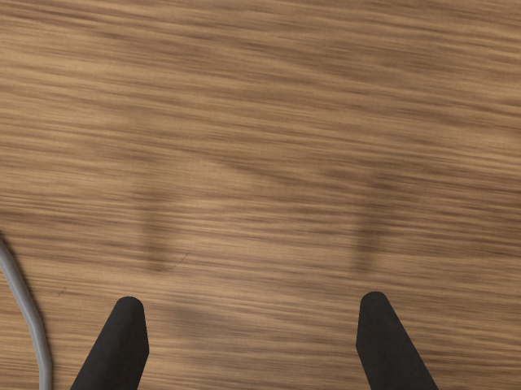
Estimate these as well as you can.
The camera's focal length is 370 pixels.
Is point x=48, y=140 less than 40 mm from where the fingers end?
no
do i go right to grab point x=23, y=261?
no
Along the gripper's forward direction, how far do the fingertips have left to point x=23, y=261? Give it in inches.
0.9
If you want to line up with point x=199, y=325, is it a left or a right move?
left
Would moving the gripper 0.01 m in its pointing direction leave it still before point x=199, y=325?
yes
